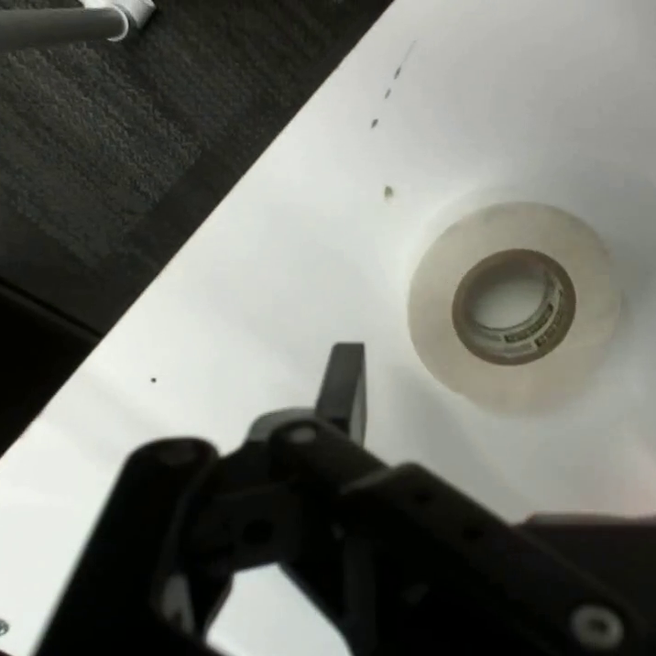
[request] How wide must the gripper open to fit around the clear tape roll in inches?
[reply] 2.4 inches
